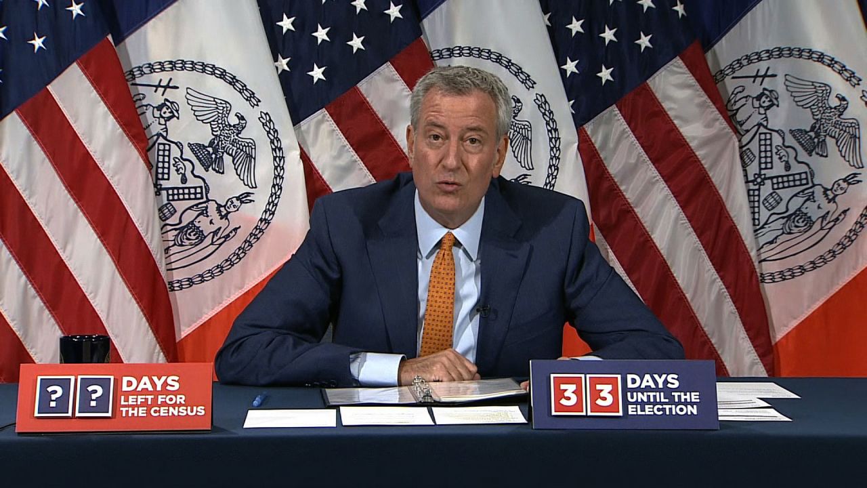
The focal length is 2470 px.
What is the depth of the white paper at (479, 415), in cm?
347.4
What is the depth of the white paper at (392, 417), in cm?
346.0
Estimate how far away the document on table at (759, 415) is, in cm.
351.3
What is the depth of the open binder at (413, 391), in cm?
364.1
